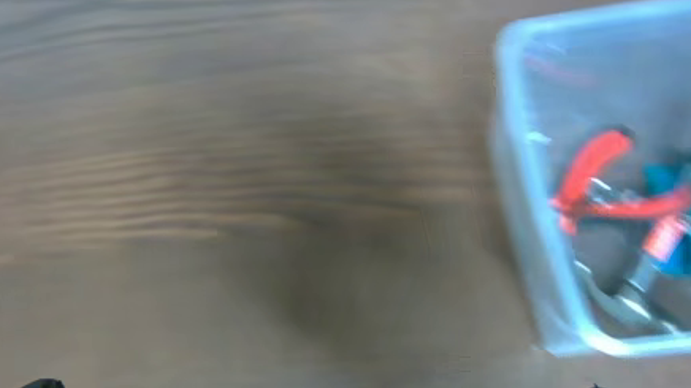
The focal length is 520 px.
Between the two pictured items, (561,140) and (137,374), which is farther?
(561,140)

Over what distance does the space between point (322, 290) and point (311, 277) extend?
0.012m

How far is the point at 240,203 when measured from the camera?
377mm

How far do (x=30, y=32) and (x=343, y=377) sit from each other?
0.421 meters

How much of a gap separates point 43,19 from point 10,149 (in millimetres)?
140

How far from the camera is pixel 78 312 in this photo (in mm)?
348

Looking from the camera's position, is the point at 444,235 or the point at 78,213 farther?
the point at 78,213

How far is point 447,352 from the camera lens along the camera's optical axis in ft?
1.051

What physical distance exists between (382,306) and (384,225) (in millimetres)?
58

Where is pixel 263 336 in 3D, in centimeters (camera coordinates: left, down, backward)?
(5.4, 9.4, -33.2)

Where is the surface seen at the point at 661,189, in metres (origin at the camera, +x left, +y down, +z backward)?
(-0.210, -0.003, -0.351)

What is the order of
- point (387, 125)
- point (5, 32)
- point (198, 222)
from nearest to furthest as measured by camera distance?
1. point (198, 222)
2. point (387, 125)
3. point (5, 32)

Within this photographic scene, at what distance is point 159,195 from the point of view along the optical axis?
385 mm

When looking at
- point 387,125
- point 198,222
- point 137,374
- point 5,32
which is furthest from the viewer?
point 5,32

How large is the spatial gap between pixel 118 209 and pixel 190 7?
0.661ft

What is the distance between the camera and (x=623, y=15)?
0.304 m

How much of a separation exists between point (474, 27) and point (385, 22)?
2.84 inches

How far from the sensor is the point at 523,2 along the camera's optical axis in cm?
44.1

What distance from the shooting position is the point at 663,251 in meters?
0.322

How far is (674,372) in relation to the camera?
30.6 cm

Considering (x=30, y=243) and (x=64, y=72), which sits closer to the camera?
(x=30, y=243)

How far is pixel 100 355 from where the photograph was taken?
333 mm

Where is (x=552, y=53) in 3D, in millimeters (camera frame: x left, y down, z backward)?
(-122, -83, -316)
